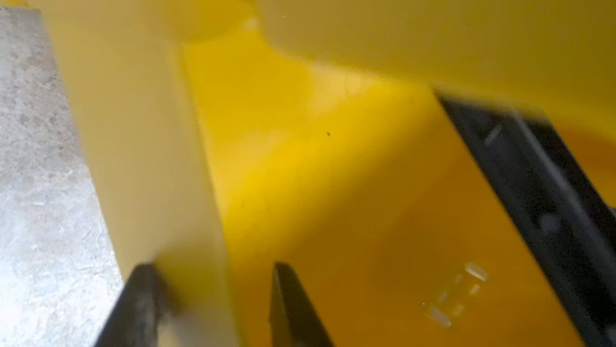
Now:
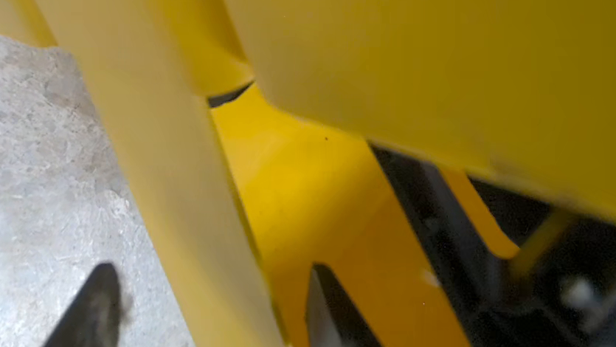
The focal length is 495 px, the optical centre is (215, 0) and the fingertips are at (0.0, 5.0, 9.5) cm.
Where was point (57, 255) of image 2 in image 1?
[78, 264]
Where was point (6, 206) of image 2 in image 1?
[26, 213]
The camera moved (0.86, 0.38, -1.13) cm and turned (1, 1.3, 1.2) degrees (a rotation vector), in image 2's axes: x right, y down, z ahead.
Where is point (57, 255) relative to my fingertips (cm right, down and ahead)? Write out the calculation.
In image 1: (78, 264)
Lens distortion: small
Corrected for the turn = (78, 264) rotated by (-1, -1.3, -1.2) degrees = (70, 280)
Disparity in y = 280 - 255 = 25 px
Pixels from centre = 280 - 0 = 280 px
Depth = (focal length * move down - pixels from centre * move ahead) / disparity = (495 * 0.38 - 280 * (-1.13)) / 25 = (188.1 - (-316.4)) / 25 = 504.5 / 25 = 20.2 cm
Right of the camera ~ -6.4 cm
Down from the camera ~ 9.7 cm
From the fingertips = (right, down, depth) - fingertips = (-6.4, 9.7, 20.2) - (0.0, 5.0, 9.5) = (-6.4, 4.7, 10.7) cm
Would the fingertips close on that exact spot? no
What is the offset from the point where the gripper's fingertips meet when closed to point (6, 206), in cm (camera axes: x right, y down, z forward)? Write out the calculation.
In image 1: (26, 213)
Lens distortion: small
Corrected for the turn = (26, 213) rotated by (-1, -1.3, -1.2) degrees = (16, 229)
Disparity in y = 229 - 206 = 23 px
Pixels from centre = 229 - 0 = 229 px
Depth = (focal length * move down - pixels from centre * move ahead) / disparity = (495 * 0.38 - 229 * (-1.13)) / 23 = (188.1 - (-258.77)) / 23 = 446.87 / 23 = 19.4 cm
Right of the camera ~ -8.2 cm
Down from the camera ~ 7.5 cm
From the fingertips = (right, down, depth) - fingertips = (-8.2, 7.5, 19.4) - (0.0, 5.0, 9.5) = (-8.2, 2.5, 9.9) cm
Would the fingertips close on that exact spot? no
